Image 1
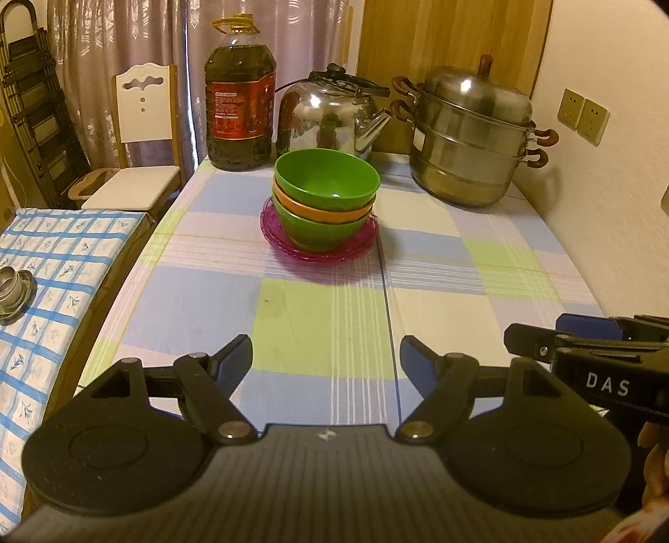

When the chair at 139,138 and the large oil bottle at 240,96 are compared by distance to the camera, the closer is the large oil bottle.
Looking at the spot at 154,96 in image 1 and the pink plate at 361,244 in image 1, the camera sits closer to the pink plate at 361,244 in image 1.
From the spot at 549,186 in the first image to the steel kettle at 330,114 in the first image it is 0.589 meters.
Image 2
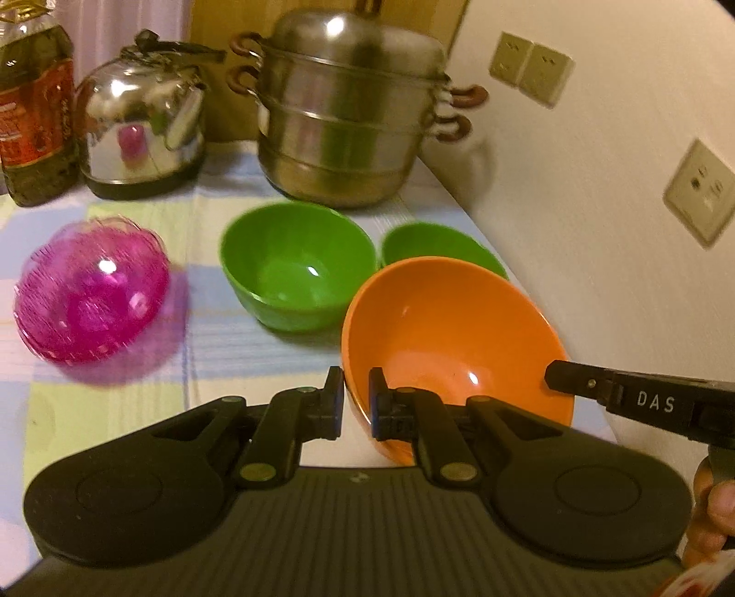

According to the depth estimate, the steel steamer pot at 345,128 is 0.403 meters from the camera.
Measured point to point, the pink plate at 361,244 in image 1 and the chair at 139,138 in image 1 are 1.445 meters apart.
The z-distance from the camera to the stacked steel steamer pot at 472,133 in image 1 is 0.530 meters.
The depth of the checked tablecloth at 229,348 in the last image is 0.316 meters.
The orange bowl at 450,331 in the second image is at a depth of 0.241 meters.
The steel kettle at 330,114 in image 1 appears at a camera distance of 0.594 meters.
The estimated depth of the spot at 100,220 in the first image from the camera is 0.942 meters.
